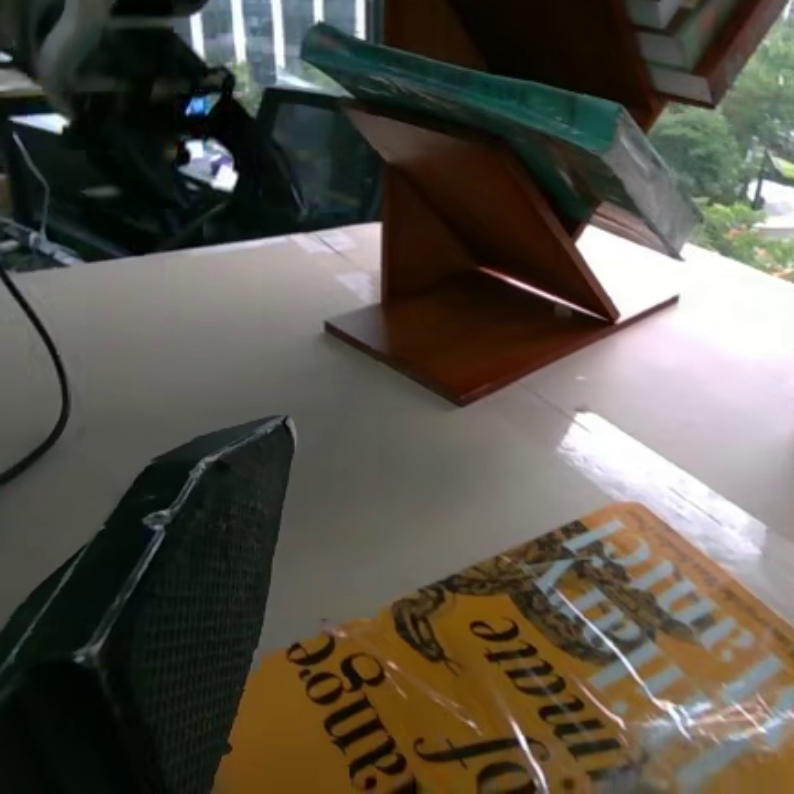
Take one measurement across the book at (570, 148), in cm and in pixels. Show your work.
Physical size ≈ 22.3 cm
Opposite edges: (380, 44), (699, 219)
Apparent size = √((699 − 380)² + (219 − 44)²) = 364 px
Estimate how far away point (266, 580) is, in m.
0.091
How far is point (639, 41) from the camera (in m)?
0.409
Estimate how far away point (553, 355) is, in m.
0.509
